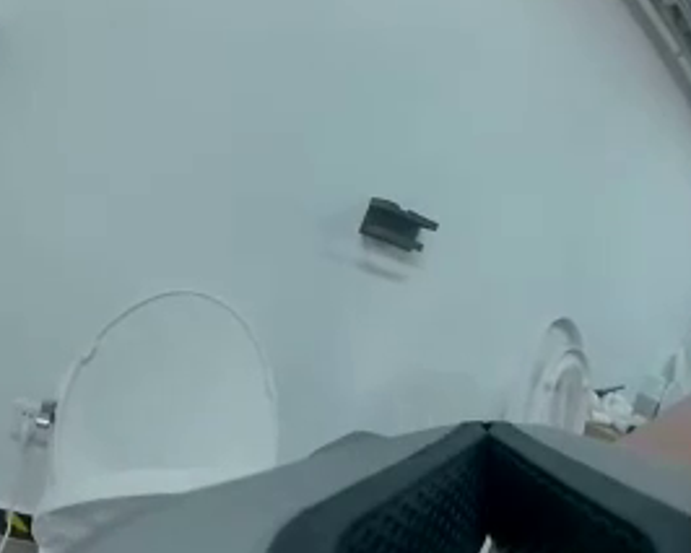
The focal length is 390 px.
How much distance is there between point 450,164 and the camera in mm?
1084

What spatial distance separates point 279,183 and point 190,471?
0.614 meters

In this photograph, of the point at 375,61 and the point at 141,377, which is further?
the point at 375,61

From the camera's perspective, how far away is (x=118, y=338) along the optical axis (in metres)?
0.613

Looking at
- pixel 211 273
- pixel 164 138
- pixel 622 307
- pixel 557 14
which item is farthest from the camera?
pixel 622 307

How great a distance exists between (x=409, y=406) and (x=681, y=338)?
2.205m

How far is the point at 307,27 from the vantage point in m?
0.863

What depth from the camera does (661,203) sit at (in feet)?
5.244

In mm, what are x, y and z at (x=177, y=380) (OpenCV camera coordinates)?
(-273, 166, 649)

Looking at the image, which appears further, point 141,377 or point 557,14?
point 557,14

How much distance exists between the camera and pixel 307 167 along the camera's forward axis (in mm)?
948

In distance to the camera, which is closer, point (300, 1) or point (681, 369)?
point (300, 1)

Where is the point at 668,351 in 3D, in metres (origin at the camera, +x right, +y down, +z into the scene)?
(2.027, 0.562, 1.953)

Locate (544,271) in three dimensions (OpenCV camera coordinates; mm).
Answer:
(725, -8, 1322)

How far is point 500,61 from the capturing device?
1.065 m

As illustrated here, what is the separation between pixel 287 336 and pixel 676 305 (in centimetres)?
235.4

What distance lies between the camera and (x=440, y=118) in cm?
104.0

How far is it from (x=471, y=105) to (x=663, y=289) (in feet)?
5.656

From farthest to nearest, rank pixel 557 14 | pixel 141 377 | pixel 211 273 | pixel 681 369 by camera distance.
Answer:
pixel 681 369
pixel 557 14
pixel 211 273
pixel 141 377

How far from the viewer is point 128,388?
0.620 m

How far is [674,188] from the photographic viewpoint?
1631 mm

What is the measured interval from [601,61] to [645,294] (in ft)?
4.161

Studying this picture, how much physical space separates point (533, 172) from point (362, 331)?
790mm
